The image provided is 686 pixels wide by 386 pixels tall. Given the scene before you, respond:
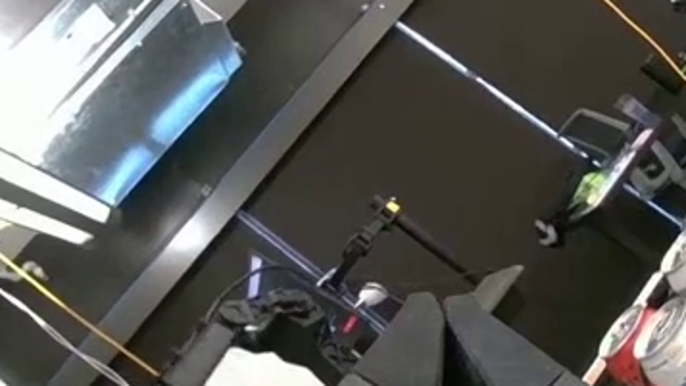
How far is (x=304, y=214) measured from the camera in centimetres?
350.0

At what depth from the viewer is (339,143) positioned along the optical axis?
139.51 inches

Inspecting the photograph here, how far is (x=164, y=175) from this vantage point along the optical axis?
3617mm

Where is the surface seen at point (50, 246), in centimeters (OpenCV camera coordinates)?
(-163.8, 30.6, 361.5)

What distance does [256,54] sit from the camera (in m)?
3.68

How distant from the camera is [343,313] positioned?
1.53 metres

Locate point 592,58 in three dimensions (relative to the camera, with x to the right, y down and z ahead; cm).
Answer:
(143.3, -76.9, 348.5)

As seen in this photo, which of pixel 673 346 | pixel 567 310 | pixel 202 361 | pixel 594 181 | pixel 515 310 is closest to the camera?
pixel 673 346

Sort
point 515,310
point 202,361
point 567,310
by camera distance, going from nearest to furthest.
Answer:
1. point 202,361
2. point 515,310
3. point 567,310

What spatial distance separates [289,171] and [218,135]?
0.47m

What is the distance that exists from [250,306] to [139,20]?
95.46 inches

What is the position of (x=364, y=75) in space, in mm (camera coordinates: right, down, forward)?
(130, -670, 3594)

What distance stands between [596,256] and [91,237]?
2537 millimetres

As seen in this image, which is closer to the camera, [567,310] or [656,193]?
[567,310]

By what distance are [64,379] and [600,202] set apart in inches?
115.78

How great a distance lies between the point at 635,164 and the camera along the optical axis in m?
2.50

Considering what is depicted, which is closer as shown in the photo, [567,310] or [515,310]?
[515,310]

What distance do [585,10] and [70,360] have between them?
11.529ft

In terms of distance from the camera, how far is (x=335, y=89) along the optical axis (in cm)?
358.4

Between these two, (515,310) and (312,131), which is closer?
(515,310)

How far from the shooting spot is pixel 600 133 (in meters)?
3.40

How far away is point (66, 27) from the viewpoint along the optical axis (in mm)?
2562

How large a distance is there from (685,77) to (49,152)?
2.87 metres
